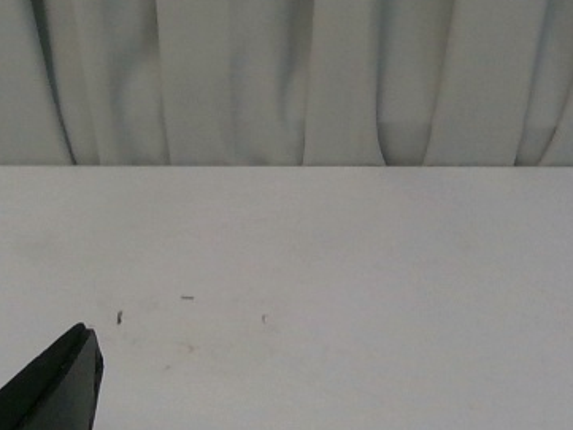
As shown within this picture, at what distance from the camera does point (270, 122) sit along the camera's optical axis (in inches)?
24.51

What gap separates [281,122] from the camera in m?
0.625

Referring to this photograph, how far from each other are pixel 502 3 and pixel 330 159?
212mm

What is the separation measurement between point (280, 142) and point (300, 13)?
128mm

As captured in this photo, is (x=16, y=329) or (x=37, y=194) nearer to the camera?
(x=16, y=329)

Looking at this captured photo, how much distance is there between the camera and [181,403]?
41.5cm

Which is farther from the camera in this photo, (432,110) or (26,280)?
(432,110)

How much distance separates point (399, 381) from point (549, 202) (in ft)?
1.015

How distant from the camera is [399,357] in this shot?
1.477ft

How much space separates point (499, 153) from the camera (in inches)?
24.77

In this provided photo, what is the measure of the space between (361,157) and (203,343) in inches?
10.40

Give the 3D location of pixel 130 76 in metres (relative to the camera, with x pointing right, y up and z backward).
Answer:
(-0.150, 0.133, -0.600)

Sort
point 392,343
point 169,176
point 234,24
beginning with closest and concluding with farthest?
point 392,343
point 234,24
point 169,176

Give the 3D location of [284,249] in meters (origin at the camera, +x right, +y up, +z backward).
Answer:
(-0.002, -0.031, -0.567)

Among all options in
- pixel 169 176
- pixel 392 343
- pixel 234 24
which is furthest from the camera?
pixel 169 176

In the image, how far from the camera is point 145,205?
2.066 ft

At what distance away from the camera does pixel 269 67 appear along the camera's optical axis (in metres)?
0.591

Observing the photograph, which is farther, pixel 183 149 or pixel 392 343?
pixel 183 149

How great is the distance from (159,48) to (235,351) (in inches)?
11.54

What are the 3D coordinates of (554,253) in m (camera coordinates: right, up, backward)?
(0.240, -0.034, -0.571)

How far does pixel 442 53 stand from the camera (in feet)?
1.953

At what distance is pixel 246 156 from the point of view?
2.101 ft

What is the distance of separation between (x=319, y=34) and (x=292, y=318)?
0.251 metres
